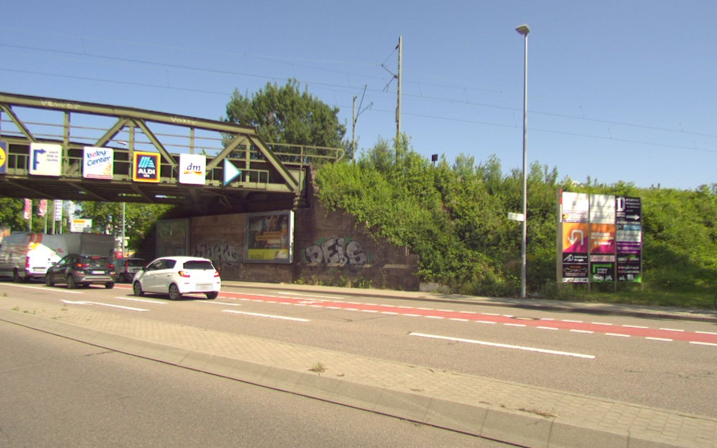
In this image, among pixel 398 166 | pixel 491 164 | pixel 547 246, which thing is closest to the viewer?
pixel 547 246

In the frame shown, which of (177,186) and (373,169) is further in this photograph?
(373,169)

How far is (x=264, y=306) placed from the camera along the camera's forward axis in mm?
14681

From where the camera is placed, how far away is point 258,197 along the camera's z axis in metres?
29.8

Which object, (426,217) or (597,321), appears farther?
(426,217)

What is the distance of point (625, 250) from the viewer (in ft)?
60.6

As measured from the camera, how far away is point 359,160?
2665cm

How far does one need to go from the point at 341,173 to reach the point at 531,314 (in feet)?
48.8

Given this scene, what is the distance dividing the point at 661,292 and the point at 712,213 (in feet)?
53.7

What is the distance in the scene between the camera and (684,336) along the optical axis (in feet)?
30.0

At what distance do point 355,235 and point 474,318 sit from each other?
455 inches

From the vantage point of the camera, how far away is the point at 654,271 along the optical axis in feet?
64.7

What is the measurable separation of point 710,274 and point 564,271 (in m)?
8.97

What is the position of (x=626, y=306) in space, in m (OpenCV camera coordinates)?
(8.68, 2.57, 14.92)

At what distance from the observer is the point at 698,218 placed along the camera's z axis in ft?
94.7

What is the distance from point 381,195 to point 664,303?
518 inches

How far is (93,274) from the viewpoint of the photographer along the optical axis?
68.5 feet

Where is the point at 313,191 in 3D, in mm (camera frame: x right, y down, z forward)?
(-2390, -1689, 25149)

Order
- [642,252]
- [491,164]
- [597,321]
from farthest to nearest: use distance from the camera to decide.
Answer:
[491,164] → [642,252] → [597,321]

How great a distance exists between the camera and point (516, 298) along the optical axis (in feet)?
57.7

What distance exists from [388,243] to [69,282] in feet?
46.4

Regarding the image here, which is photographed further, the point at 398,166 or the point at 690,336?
the point at 398,166

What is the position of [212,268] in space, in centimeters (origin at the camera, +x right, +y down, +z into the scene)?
(-519, 155, 1661)
